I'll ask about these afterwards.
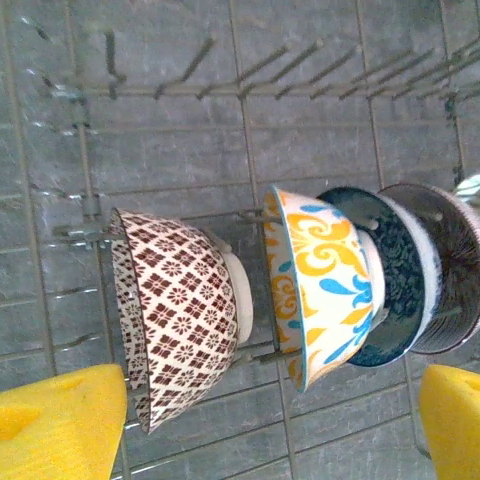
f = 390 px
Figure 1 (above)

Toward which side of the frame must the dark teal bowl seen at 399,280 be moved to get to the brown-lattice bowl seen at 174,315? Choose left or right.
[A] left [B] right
A
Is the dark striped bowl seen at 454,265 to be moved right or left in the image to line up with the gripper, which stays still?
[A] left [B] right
A
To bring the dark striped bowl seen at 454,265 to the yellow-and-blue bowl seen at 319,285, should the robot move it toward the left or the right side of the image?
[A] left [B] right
A
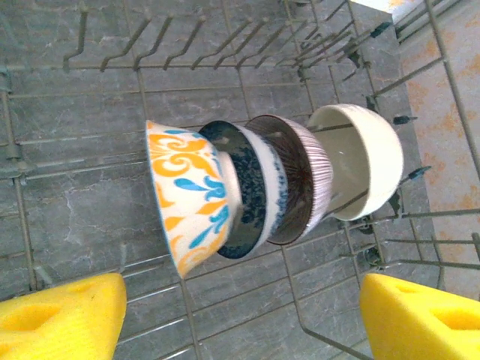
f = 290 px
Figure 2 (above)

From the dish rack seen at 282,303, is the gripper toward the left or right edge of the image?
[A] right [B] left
B
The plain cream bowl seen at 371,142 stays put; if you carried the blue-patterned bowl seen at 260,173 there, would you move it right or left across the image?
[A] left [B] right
B
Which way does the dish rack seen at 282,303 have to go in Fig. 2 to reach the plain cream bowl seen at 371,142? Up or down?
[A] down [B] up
B
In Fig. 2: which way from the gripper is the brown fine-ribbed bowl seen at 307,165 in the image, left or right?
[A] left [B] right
B
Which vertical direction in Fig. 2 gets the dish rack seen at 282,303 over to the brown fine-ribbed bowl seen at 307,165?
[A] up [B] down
A
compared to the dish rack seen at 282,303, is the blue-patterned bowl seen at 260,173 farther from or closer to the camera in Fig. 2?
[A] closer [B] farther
A
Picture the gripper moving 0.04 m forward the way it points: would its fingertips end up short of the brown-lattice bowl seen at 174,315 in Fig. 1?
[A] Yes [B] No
A
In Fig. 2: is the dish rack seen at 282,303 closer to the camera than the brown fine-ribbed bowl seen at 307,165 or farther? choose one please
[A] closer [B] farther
B
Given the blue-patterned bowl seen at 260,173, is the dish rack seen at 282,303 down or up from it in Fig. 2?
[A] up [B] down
B
